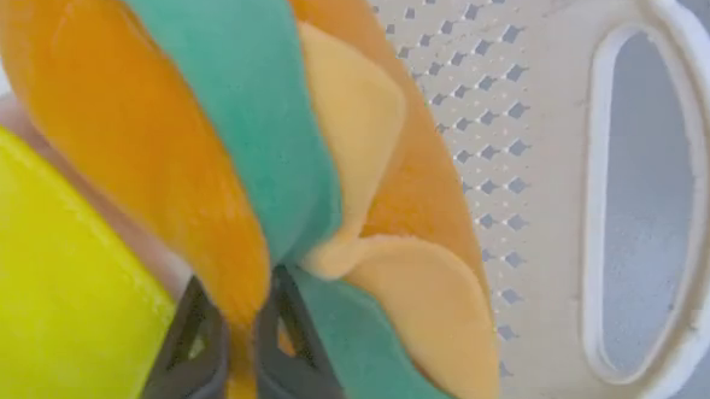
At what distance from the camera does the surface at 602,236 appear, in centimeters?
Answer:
19.6
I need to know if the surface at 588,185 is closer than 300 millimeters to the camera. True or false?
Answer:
true
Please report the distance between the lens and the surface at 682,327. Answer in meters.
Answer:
0.163
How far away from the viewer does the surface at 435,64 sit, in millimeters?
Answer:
259
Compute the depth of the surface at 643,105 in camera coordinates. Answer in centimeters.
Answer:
37.3
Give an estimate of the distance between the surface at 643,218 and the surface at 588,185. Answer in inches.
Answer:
7.9
